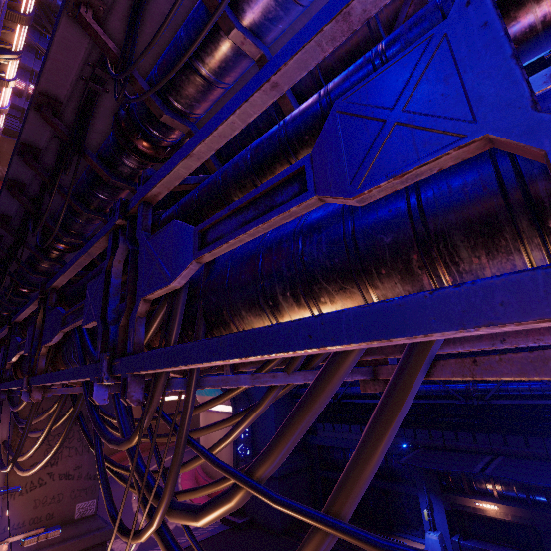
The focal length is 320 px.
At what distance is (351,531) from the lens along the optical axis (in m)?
2.15

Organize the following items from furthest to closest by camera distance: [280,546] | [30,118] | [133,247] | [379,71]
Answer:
[280,546]
[30,118]
[133,247]
[379,71]

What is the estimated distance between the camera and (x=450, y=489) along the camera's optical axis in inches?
835

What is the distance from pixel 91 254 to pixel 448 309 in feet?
19.6

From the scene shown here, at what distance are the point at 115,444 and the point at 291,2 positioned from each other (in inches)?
210

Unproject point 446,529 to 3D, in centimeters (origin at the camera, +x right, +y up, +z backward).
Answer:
(1044, -1552, -2017)

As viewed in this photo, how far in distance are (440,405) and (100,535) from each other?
21448 millimetres

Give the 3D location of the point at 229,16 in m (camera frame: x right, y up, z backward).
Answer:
(-0.47, 2.66, -3.20)

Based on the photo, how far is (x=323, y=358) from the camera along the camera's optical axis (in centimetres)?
371

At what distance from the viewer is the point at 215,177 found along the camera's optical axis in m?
3.72

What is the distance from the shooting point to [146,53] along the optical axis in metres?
2.94

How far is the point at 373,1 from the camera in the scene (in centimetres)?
208

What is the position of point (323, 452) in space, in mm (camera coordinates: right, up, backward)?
(3965, -14880, -27255)

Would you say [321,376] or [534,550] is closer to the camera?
[321,376]

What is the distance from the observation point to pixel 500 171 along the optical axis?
68.8 inches

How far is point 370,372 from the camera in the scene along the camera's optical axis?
356 cm

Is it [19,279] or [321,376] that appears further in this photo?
[19,279]

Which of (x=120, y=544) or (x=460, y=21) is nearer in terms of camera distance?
(x=460, y=21)

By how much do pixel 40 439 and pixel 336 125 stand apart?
11.6 m

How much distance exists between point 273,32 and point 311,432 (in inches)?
1208

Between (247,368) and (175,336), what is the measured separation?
1.84 m

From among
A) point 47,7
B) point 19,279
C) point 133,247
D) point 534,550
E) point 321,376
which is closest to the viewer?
point 321,376

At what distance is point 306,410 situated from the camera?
267 centimetres
